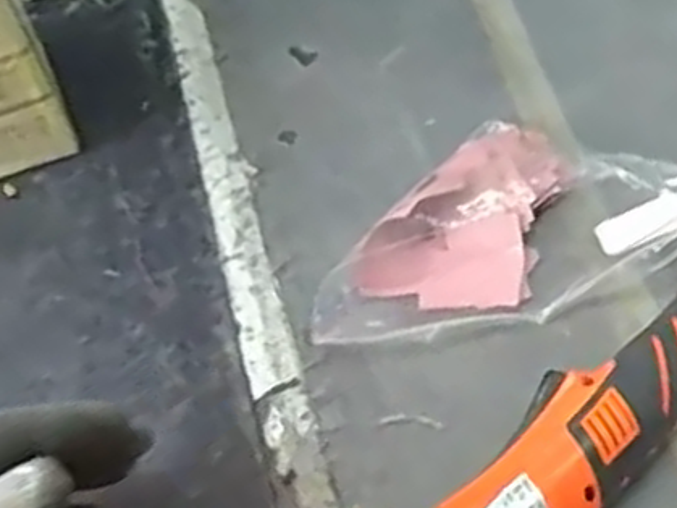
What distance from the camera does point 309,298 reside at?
0.547m

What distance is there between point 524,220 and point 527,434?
0.145m

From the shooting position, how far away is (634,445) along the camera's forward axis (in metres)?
0.438

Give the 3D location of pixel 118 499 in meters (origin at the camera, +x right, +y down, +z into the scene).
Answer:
(-0.095, 0.109, 0.492)

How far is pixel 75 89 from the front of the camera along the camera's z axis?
670 mm

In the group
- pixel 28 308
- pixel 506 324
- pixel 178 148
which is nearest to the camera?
pixel 506 324

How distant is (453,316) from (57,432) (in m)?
0.191

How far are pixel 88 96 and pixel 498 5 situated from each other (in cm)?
25.2

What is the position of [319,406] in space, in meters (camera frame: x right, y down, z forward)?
(-0.008, 0.072, 0.506)

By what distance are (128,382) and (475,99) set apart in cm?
24.9

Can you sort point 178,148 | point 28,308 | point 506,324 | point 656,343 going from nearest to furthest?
point 656,343 → point 506,324 → point 28,308 → point 178,148

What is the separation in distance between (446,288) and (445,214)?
0.125ft

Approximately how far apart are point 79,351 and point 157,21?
24.9 cm

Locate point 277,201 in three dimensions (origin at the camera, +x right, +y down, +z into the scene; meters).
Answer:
(-0.032, -0.029, 0.598)

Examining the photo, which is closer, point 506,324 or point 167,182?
point 506,324

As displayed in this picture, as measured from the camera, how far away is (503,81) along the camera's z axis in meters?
0.619

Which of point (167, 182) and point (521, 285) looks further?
point (167, 182)

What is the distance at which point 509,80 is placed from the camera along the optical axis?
2.036 ft

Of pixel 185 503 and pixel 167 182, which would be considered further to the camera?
pixel 167 182

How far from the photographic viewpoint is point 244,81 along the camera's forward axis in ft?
2.187

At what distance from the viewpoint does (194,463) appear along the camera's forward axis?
49.9 centimetres

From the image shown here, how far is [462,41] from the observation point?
0.646 metres

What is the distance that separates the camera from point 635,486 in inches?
17.58
